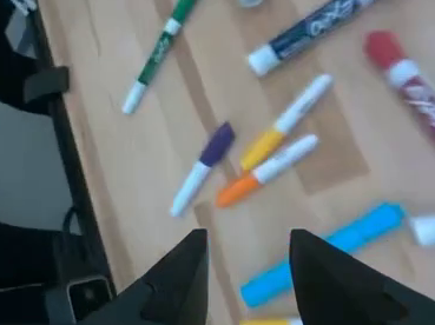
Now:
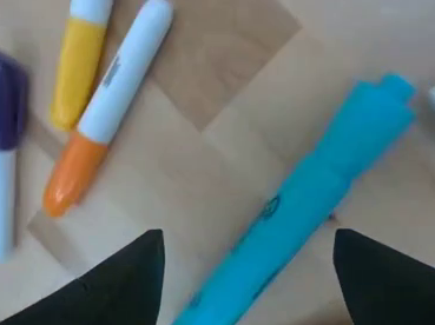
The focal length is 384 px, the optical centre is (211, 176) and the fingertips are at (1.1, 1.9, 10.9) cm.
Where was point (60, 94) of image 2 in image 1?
[251, 156]
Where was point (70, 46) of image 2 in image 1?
[266, 137]
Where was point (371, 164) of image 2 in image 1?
[376, 238]
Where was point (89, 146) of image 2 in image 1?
[253, 182]
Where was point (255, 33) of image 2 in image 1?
[348, 165]
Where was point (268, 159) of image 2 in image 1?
[331, 220]
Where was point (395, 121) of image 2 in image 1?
[392, 223]
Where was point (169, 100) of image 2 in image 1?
[298, 177]
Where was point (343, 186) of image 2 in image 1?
[362, 243]
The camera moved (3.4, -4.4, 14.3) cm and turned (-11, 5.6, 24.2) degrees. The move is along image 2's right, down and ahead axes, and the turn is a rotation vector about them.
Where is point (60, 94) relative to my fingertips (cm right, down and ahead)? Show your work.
Same point in image 1: (251, 156)
Lens distortion: small
With the camera's turn undone = (251, 156) rotated by (11, -5.6, -24.2) degrees = (187, 75)
Shift in x = 187 - 60 = 127 px
Pixels from centre = 187 - 211 = -24 px
Depth = (focal length * move right - pixels from centre * move ahead) / shift = (384 * 3.4 - (-24) * 14.3) / 127 = (1305.6 - (-343.2)) / 127 = 1648.8 / 127 = 13.0 cm
Right of the camera = (x - centre x) * depth / focal length = (60 - 211) * 13.0 / 384 = -5.1 cm
Down from the camera = (y - centre y) * depth / focal length = (94 - 176) * 13.0 / 384 = -2.8 cm
Offset = (right, down, depth) - fingertips = (-5.1, -2.8, 13.0) - (1.1, 1.9, 10.9) = (-6.2, -4.7, 2.1) cm
Between the fingers? no
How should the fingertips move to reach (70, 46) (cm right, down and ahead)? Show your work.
Same point in image 1: (266, 137)
Lens distortion: small
With the camera's turn undone = (266, 137) rotated by (11, -5.6, -24.2) degrees = (193, 51)
Shift in x = 193 - 70 = 123 px
Pixels from centre = 193 - 211 = -18 px
Depth = (focal length * move right - pixels from centre * move ahead) / shift = (384 * 3.4 - (-18) * 14.3) / 123 = (1305.6 - (-257.4)) / 123 = 1563 / 123 = 12.7 cm
Right of the camera = (x - centre x) * depth / focal length = (70 - 211) * 12.7 / 384 = -4.7 cm
Down from the camera = (y - centre y) * depth / focal length = (46 - 176) * 12.7 / 384 = -4.3 cm
Offset = (right, down, depth) - fingertips = (-4.7, -4.3, 12.7) - (1.1, 1.9, 10.9) = (-5.8, -6.2, 1.8) cm
Between the fingers? no
